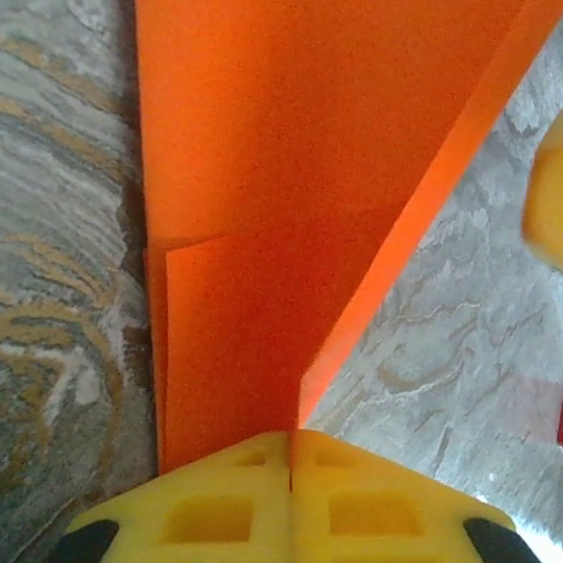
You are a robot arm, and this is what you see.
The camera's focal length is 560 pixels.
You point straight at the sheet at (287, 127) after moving 0 inches to the left and 2 inches up.
